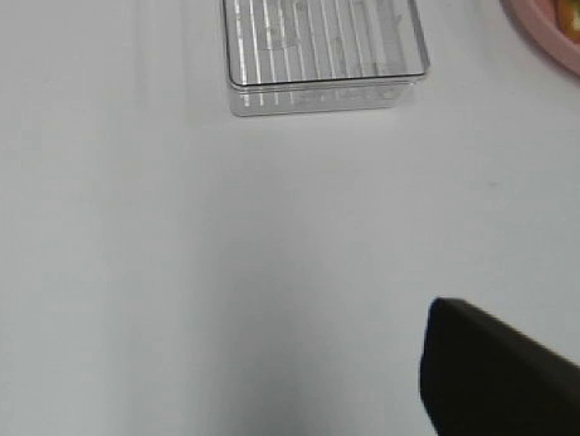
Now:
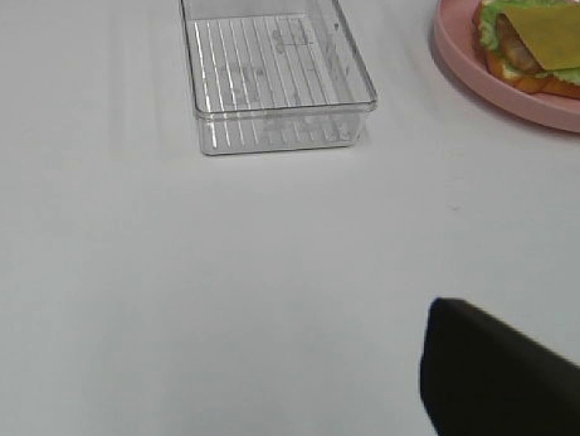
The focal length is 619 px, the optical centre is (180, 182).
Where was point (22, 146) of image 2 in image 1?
[43, 99]
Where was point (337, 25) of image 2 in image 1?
out of view
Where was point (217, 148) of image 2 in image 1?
[249, 108]
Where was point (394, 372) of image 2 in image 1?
[411, 366]
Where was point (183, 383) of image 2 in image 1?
[210, 372]
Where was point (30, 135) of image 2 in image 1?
[51, 85]
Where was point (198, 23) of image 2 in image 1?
out of view
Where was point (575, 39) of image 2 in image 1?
out of view
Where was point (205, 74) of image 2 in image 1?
[239, 9]
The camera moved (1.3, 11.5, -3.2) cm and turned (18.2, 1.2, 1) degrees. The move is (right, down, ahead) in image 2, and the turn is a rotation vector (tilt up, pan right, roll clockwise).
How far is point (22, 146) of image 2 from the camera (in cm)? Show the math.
In image 1: (43, 99)
Lens distortion: small
Without the rotation = (43, 99) rotated by (-18.2, -1.2, -1) degrees = (28, 300)
Disparity in y = 300 - 146 = 154 px
Pixels from centre = 300 - 182 = 118 px
Depth = (focal length · move down - pixels from centre · move ahead) / disparity = (619 · 11.5 - 118 · (-3.2)) / 154 = (7118.5 - (-377.6)) / 154 = 7496.1 / 154 = 48.7 cm
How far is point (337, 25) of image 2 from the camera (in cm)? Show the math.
In image 1: out of view, so can't triangulate
Depth ≈ 51.5 cm
